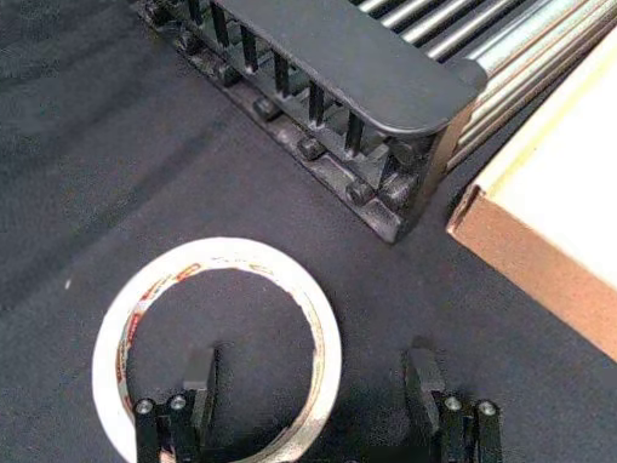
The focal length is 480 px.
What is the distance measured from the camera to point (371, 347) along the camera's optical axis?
0.19 meters

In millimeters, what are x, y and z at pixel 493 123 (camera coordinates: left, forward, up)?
(-83, 214, 49)

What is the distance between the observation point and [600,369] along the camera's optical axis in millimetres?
185

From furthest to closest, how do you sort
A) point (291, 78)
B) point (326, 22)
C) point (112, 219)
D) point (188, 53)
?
1. point (188, 53)
2. point (291, 78)
3. point (112, 219)
4. point (326, 22)

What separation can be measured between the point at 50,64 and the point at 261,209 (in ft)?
0.51

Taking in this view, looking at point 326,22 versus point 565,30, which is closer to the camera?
point 326,22

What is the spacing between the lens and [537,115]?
193 mm

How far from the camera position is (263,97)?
0.755ft

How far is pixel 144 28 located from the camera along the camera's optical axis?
27.4cm

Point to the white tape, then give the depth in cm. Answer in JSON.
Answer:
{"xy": [220, 353], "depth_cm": 18.7}

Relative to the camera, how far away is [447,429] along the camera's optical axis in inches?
6.00

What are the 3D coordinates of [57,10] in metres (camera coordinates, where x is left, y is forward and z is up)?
(0.154, 0.282, 0.135)

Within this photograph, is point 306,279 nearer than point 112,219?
Yes

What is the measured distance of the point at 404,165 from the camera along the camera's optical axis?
17.3 cm

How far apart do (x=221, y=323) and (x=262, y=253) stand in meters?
0.03

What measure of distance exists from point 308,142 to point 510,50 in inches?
3.60

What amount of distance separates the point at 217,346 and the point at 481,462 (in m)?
0.10

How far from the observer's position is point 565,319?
0.630 feet
